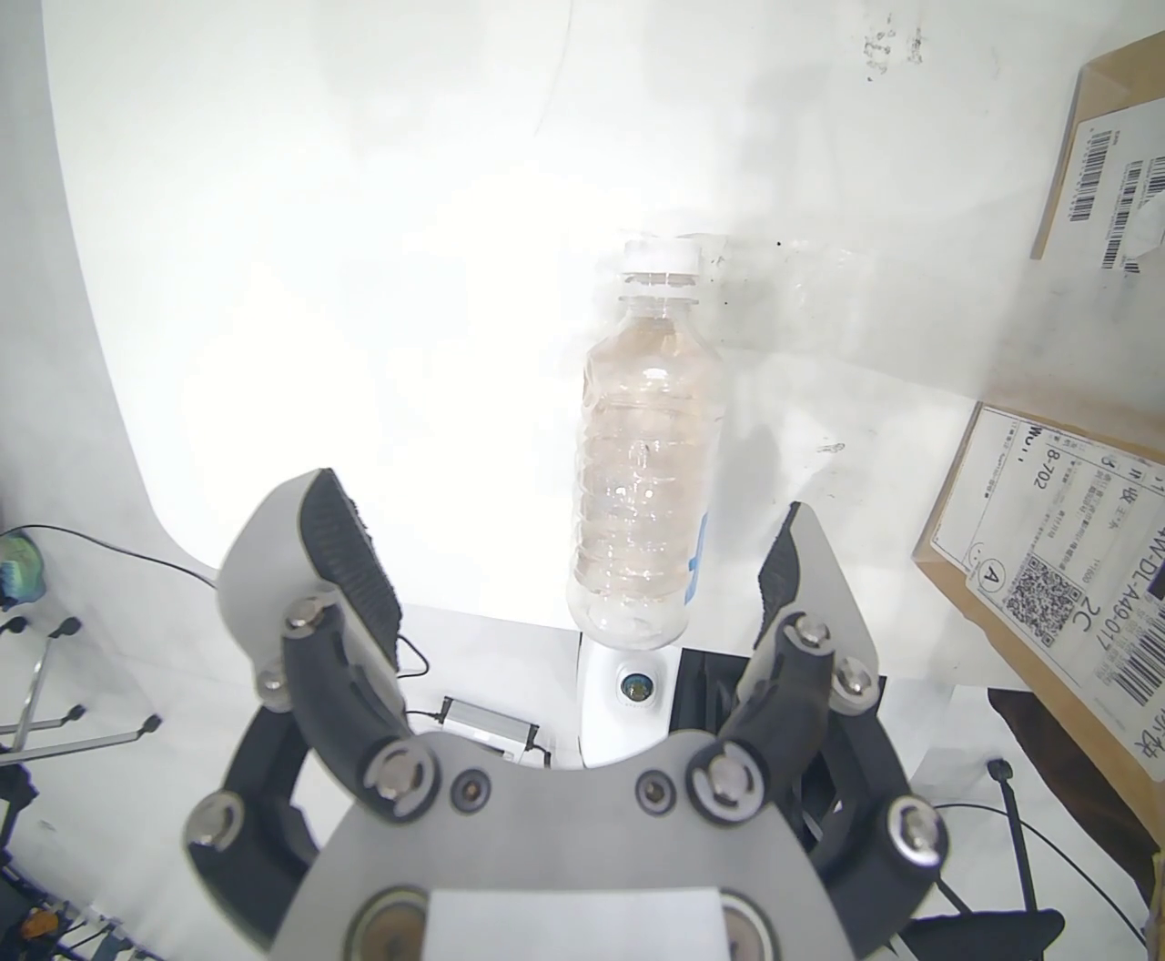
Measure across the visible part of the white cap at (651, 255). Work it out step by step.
Actual size ~ 2.8 cm
Edges: (624, 254), (700, 258)
Size in pixels = sqrt((700 - 624)**2 + (258 - 254)**2) = 76 px
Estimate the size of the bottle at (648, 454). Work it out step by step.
Actual size ~ 17.7 cm
Edges: (632, 649), (666, 240)
Size in pixels = sqrt((666 - 632)**2 + (649 - 240)**2) = 410 px
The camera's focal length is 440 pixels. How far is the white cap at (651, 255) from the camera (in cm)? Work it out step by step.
Distance = focal length * actual size / size in pixels = 440 * 2.8 / 76 = 16.2 cm
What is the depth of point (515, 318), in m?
0.21
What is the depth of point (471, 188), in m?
0.19
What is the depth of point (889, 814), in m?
0.06
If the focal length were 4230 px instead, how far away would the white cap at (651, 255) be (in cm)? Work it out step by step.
Distance = focal length * actual size / size in pixels = 4230 * 2.8 / 76 = 155.8 cm
